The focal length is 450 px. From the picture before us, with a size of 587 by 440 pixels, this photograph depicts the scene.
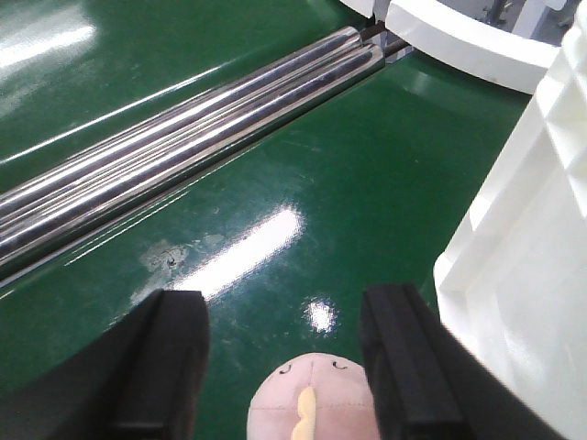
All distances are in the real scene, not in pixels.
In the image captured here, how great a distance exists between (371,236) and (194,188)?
0.155 meters

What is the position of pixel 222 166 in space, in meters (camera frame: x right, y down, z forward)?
(-0.053, -0.032, 0.408)

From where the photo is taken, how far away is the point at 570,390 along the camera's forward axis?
188mm

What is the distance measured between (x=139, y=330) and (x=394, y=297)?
53 millimetres

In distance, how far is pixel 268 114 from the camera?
45.1cm

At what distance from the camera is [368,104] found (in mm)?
451

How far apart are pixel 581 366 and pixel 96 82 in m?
0.471

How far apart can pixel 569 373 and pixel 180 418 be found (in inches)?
7.13

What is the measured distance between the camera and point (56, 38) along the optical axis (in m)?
0.524

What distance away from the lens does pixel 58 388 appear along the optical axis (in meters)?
0.069

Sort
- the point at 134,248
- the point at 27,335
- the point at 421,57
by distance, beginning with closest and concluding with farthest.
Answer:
the point at 27,335
the point at 134,248
the point at 421,57

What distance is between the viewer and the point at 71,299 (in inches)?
13.19

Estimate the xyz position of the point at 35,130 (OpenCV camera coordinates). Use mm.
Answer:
(-236, -69, 438)

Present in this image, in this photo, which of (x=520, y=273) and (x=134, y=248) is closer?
(x=520, y=273)

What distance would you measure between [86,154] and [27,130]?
70 millimetres

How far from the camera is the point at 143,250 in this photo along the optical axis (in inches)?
14.08

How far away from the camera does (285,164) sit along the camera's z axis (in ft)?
1.335

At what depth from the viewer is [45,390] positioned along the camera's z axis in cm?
6.9

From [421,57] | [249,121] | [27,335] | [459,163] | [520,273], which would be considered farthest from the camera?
[421,57]

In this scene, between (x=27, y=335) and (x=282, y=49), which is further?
(x=282, y=49)

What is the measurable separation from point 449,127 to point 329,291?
206 mm

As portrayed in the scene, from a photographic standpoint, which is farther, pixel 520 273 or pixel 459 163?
pixel 459 163

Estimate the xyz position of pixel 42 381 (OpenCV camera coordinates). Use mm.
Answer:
(-38, 28, 72)
